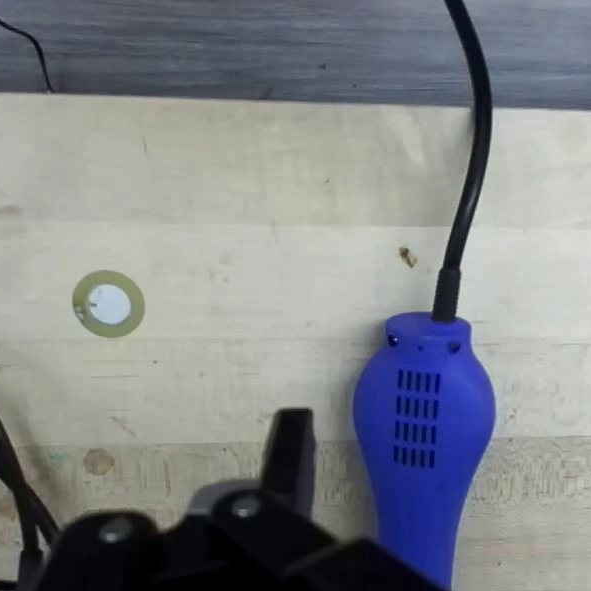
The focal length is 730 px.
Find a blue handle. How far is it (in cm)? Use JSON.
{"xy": [422, 396], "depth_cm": 27.2}
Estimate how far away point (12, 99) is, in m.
0.260
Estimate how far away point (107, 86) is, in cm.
117.3
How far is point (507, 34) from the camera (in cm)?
119.4
